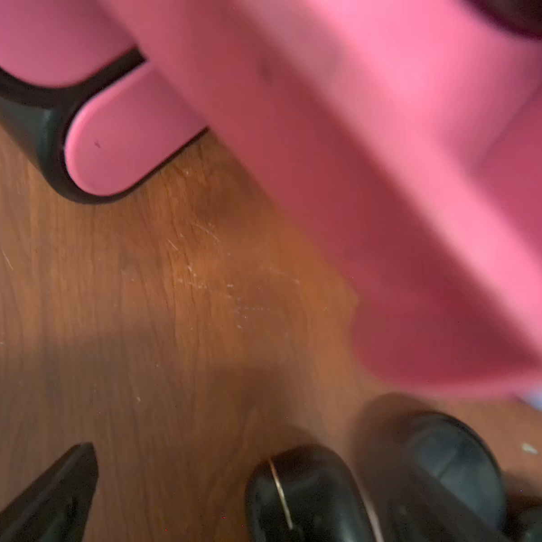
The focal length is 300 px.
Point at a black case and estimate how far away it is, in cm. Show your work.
Location: (299, 498)
Edges: (245, 492), (360, 492)
Span in the image = 360 - 245 = 115 px
Real span: about 4.6 cm
Depth = focal length * real span / span in the image = 300 * 4.6 / 115 = 12.0 cm
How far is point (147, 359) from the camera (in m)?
0.150
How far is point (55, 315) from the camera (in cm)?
15.5
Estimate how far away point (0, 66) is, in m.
0.095
